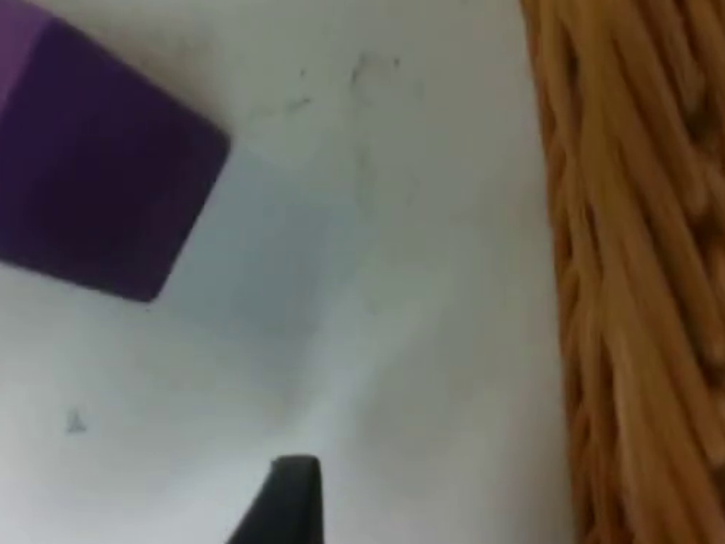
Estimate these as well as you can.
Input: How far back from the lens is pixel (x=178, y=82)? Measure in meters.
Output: I'd estimate 0.136 meters.
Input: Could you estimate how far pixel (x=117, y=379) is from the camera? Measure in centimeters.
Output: 13.8 centimeters from the camera.
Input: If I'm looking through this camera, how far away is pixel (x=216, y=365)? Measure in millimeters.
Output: Around 143 millimeters.
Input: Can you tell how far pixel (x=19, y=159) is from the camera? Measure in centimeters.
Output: Close to 10.4 centimeters.
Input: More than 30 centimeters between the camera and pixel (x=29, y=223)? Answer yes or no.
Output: no
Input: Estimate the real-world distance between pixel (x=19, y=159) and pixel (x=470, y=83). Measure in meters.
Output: Somewhere around 0.078 meters.
